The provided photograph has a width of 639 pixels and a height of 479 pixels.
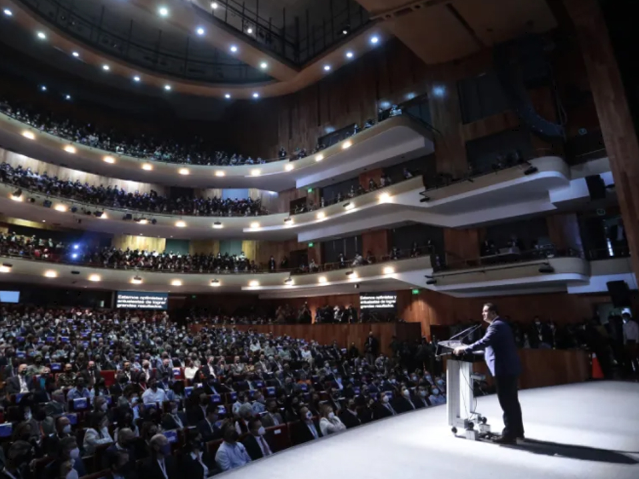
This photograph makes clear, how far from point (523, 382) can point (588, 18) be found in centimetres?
852

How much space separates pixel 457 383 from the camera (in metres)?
3.71

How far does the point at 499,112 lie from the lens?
15.5 metres

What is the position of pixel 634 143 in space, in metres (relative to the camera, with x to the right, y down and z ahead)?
(6.06, -1.86, 8.66)

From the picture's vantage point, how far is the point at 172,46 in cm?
2158

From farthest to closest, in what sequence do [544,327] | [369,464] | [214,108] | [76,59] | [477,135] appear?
[214,108], [76,59], [477,135], [544,327], [369,464]

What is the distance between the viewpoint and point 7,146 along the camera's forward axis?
55.4ft

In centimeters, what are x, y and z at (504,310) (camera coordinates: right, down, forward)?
(615, 239, 1462)

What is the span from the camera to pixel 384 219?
1756 centimetres

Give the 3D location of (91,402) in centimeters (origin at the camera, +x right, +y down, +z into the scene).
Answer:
(-368, 263, 639)

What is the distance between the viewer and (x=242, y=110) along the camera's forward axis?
2463cm

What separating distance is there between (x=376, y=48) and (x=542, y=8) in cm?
747

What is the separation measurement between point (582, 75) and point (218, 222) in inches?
603

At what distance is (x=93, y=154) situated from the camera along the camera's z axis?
60.3 ft

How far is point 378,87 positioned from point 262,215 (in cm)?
812

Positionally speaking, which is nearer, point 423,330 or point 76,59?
point 423,330

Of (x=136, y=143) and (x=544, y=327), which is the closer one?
(x=544, y=327)

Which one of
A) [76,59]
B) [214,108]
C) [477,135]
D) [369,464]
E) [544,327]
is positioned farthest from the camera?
[214,108]

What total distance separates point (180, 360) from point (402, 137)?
12.0 metres

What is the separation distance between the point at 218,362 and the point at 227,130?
1858 centimetres

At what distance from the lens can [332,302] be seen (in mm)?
19291

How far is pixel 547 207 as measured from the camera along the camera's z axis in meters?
13.7

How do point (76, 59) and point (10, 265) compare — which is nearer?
point (10, 265)
